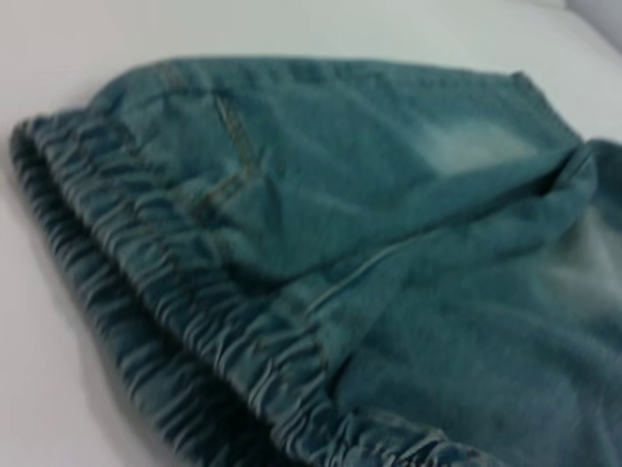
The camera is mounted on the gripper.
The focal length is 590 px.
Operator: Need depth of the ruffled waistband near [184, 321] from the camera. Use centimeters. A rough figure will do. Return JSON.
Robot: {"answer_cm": 22}
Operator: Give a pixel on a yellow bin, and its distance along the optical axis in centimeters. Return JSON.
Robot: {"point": null, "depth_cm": null}
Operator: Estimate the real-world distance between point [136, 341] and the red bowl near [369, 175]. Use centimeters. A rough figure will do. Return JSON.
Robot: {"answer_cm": null}
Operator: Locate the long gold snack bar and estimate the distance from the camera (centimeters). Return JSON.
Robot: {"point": null, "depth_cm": null}
